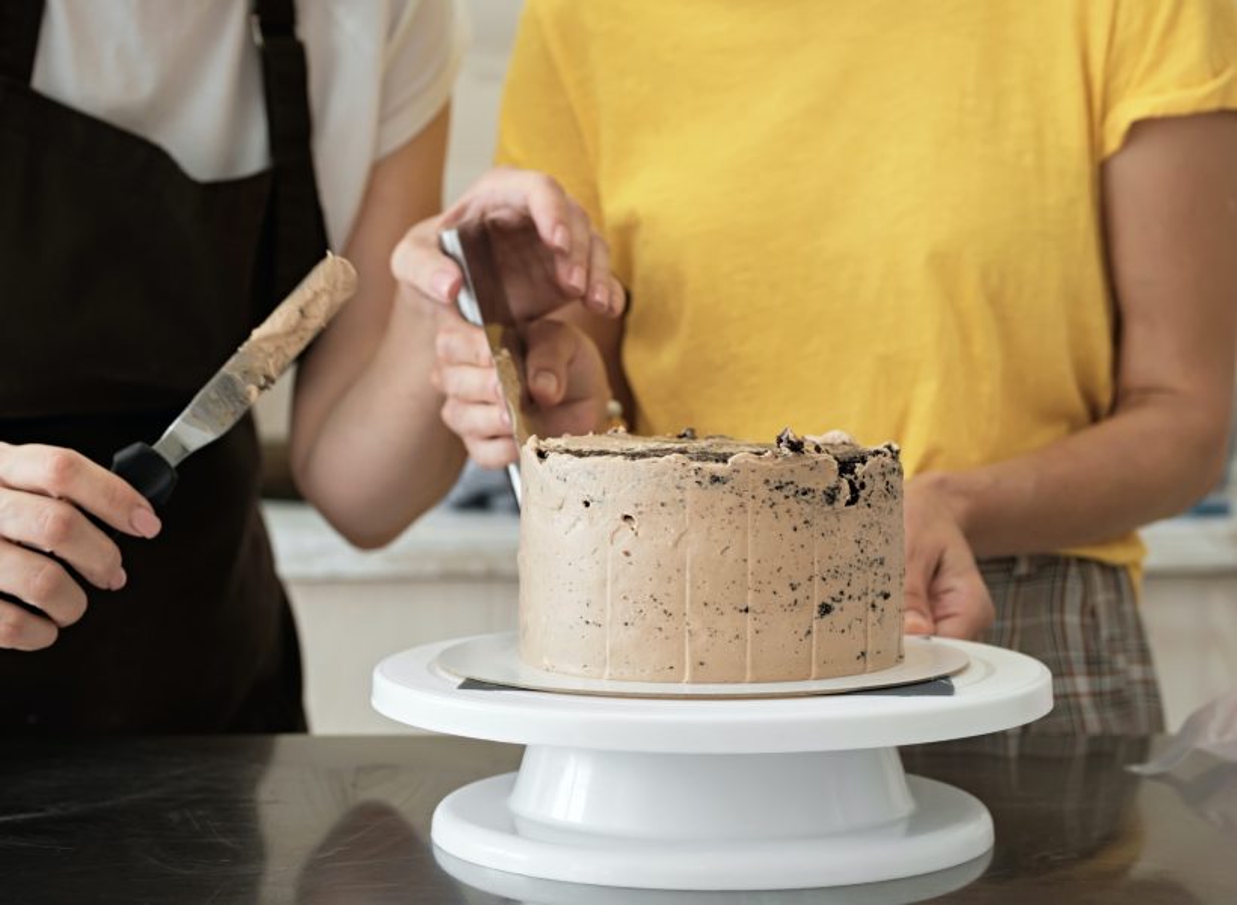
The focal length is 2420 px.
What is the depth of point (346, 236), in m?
1.47
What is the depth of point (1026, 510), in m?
1.33
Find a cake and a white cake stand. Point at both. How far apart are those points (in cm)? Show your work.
Cake: pixel (709, 557), depth ~ 101.7 cm
White cake stand: pixel (711, 780), depth ~ 100.2 cm
Gap in the image plane ~ 9.2 cm
Depth gap = 101.7 - 100.2 = 1.5 cm
Distance = sqrt(gap in the image plane**2 + depth gap**2) = sqrt(9.2**2 + 1.5**2) = 9.3 cm
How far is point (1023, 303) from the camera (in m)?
1.38
